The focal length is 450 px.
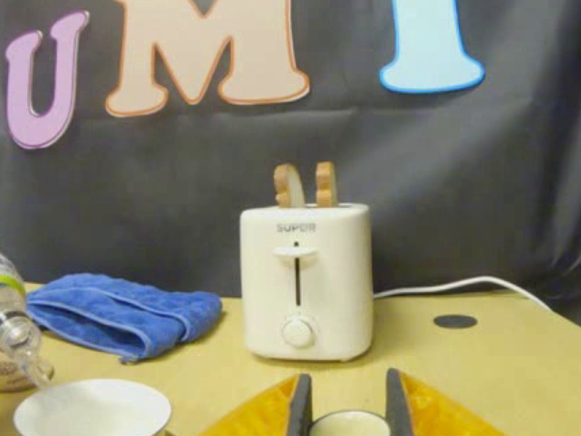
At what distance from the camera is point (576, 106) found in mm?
609

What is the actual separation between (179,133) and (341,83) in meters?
0.31

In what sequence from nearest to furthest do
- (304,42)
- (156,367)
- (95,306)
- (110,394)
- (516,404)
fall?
(110,394) < (516,404) < (156,367) < (95,306) < (304,42)

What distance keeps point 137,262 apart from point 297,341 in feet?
1.66

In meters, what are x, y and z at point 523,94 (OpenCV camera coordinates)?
(0.384, -0.235, 0.625)

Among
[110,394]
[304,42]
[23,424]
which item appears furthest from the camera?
[304,42]

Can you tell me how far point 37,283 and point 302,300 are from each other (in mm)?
750

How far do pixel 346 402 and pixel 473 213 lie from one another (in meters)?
0.46

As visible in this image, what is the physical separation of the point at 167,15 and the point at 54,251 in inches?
23.64

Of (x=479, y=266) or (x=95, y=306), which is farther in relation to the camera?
(x=479, y=266)

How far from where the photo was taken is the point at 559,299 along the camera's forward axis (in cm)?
65.7

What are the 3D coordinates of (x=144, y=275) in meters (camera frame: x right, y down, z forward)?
(-0.291, 0.128, 0.825)

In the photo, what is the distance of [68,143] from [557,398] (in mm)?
939

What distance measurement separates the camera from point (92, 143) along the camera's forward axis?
811 mm

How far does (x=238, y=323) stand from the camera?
60.9 centimetres

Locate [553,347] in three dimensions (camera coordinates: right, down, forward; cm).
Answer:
(28.4, 16.7, 39.9)

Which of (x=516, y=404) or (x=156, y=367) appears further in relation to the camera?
(x=156, y=367)

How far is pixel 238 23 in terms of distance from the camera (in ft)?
2.39

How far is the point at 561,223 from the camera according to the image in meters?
0.64

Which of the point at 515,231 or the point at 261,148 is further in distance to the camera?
the point at 261,148

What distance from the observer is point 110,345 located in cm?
46.5

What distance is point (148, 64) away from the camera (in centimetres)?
76.5

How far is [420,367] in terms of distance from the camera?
40.4cm
